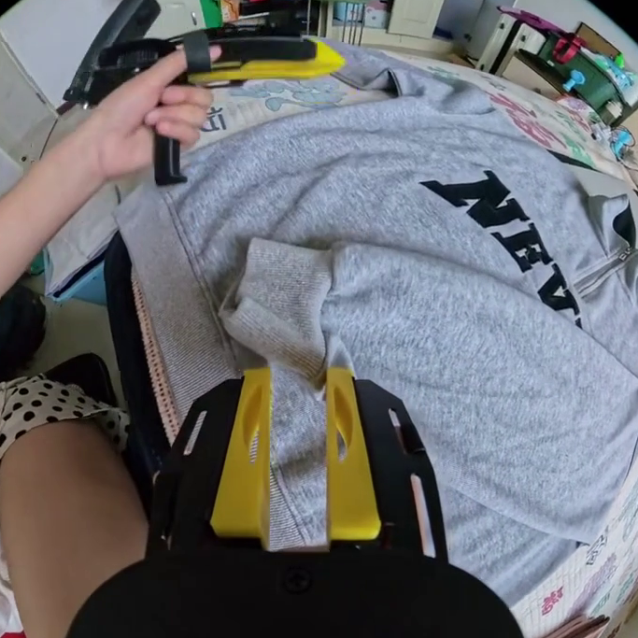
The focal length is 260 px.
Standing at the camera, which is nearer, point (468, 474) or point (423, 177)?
point (468, 474)

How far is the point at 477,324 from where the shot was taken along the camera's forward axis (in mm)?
267

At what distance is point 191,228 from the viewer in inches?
12.07

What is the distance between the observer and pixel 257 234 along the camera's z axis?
30.6 centimetres

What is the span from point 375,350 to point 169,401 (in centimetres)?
24.9

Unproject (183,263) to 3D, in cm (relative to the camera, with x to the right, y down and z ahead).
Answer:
(-16.1, -7.3, 29.5)

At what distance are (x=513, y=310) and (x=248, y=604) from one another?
1.138 ft

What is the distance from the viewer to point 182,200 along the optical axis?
1.056 feet

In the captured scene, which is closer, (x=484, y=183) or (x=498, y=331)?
(x=498, y=331)

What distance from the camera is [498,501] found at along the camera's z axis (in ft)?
0.718

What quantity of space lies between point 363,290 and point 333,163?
222 millimetres

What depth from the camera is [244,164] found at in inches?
13.73

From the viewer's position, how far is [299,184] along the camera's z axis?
339mm

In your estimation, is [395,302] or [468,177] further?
[468,177]

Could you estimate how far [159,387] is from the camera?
0.927 ft

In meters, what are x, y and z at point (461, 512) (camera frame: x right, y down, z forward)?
(0.176, 0.213, 0.227)

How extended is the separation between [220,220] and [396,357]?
262 millimetres

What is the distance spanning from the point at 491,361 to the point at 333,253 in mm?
217

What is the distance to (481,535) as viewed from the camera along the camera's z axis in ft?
0.710

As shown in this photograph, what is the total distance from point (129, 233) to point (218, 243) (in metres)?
0.158

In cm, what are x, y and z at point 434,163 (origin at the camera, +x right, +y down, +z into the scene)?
(18.1, -25.3, 36.9)
